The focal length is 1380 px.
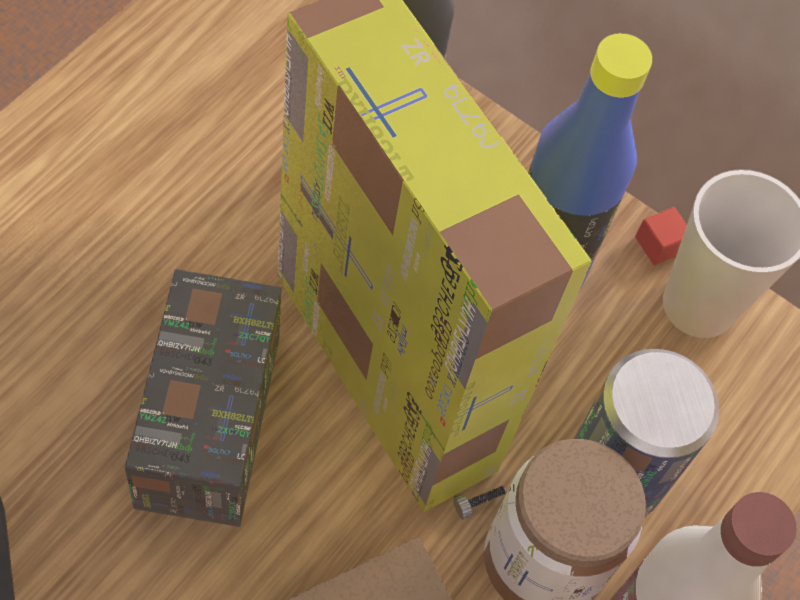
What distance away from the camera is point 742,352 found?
929mm

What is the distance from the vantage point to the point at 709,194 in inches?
34.03

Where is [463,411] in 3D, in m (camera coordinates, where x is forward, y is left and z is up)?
(0.719, -0.033, -0.058)

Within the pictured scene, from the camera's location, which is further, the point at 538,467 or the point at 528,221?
the point at 538,467

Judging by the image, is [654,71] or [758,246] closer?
[758,246]

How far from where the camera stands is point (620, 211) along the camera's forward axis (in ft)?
3.190

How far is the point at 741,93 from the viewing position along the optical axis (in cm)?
131.5

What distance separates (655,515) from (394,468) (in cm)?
16.7

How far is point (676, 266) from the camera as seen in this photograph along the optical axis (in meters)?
0.895

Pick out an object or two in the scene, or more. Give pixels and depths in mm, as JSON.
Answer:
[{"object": "bottle", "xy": [594, 143], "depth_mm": 786}, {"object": "jar", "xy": [565, 523], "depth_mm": 740}]

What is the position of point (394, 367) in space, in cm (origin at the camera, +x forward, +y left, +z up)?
(77.8, 0.3, -3.8)

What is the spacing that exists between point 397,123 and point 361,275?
0.126 m

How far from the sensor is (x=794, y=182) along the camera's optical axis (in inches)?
53.34

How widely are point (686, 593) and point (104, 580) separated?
345 mm

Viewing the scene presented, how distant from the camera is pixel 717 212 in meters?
0.891

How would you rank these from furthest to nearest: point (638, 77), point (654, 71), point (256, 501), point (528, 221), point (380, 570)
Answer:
1. point (654, 71)
2. point (256, 501)
3. point (380, 570)
4. point (638, 77)
5. point (528, 221)

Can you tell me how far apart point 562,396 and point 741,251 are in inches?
6.08

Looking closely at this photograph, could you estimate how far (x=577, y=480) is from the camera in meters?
0.752
